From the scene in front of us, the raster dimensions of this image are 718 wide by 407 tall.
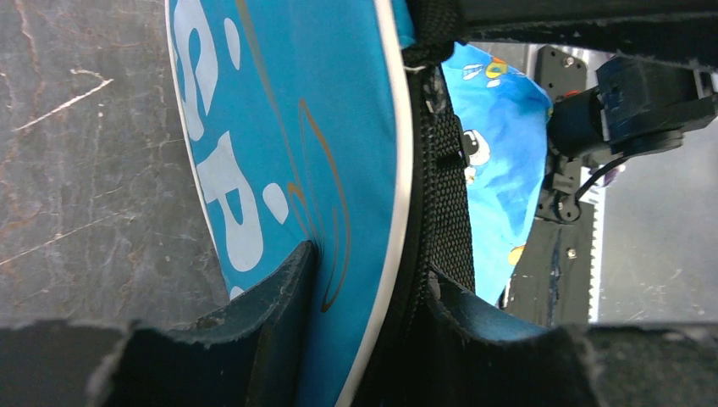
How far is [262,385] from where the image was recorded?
63 mm

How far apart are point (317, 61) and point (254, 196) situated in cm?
9.1

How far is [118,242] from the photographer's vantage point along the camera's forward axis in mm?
258

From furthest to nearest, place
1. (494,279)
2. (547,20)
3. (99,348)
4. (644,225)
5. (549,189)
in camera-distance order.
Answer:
(644,225) → (549,189) → (494,279) → (547,20) → (99,348)

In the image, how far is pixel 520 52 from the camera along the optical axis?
1.349 feet

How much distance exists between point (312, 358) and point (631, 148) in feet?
1.08

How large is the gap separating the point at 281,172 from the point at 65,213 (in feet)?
0.68

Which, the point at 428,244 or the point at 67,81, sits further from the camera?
the point at 67,81

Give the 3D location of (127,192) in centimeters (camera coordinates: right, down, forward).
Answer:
(-17.2, -0.9, 26.3)

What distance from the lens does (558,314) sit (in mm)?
383

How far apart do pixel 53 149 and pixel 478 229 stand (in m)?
0.34

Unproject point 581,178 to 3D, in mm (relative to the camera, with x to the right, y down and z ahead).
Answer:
(242, -29, 406)

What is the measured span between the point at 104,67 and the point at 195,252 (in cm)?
15.1

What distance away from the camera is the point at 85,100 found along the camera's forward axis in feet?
0.85

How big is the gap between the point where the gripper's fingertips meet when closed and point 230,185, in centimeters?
8.3

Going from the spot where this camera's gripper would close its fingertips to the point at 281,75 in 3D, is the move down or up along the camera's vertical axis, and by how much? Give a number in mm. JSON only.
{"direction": "up", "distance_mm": 59}

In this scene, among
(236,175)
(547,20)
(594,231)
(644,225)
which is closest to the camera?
(547,20)

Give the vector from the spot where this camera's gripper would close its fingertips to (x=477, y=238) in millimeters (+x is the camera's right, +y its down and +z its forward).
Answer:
(105, 12, 185)

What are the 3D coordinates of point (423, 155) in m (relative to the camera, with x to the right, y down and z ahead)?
(0.012, -0.010, 0.075)

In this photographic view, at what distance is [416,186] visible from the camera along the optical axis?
0.242ft

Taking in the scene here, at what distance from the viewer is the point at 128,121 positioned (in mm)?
268

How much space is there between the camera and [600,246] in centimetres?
41.7

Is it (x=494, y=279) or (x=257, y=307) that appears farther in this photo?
(x=494, y=279)

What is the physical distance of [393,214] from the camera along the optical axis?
0.245ft

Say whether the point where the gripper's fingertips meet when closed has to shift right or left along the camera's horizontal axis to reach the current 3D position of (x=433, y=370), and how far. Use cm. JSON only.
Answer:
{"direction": "right", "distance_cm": 1.7}

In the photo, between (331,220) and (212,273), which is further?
(212,273)

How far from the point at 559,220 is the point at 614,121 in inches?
4.81
